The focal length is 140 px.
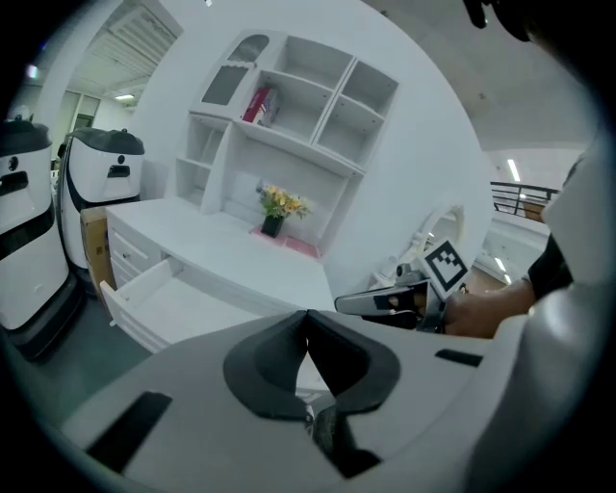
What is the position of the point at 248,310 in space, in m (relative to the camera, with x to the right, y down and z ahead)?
(-0.207, 0.239, 0.470)

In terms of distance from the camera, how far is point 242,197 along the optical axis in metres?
0.896

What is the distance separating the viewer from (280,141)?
662 millimetres

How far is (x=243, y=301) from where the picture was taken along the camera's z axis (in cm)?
49.3

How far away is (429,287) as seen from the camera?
0.459ft

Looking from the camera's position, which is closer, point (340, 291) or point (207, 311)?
point (207, 311)

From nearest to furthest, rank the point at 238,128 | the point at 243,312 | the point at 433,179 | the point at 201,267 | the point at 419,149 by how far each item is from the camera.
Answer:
the point at 201,267 → the point at 243,312 → the point at 238,128 → the point at 419,149 → the point at 433,179

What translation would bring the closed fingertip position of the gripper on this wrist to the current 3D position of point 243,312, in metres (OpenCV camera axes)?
(-0.226, 0.186, 0.342)

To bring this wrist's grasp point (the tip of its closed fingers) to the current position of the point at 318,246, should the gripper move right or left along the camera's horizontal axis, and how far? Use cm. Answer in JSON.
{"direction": "right", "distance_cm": 6.9}

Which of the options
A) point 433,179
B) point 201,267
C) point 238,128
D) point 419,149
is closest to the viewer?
point 201,267

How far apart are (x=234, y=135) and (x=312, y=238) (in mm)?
785

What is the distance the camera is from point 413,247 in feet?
3.400

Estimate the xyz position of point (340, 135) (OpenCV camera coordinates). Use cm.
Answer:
(21.1, -69.1, 78.8)

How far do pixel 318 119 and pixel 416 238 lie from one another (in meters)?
1.139

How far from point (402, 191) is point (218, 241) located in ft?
3.908

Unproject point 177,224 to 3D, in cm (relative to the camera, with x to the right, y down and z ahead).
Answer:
(-54.8, -7.9, 49.2)

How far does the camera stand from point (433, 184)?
902 mm

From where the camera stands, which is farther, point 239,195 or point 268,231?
point 239,195

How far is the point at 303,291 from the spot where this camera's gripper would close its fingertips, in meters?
0.414

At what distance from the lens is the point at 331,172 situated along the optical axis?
864 millimetres

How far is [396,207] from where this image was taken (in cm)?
95.8

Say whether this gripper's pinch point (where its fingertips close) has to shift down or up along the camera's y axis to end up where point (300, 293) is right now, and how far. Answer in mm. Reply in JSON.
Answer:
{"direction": "down", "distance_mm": 119}

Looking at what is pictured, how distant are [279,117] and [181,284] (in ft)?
3.407

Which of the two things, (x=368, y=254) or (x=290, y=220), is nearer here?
(x=290, y=220)

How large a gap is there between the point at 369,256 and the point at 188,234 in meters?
1.129

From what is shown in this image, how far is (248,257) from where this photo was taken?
21.45 inches

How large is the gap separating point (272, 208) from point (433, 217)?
1236 millimetres
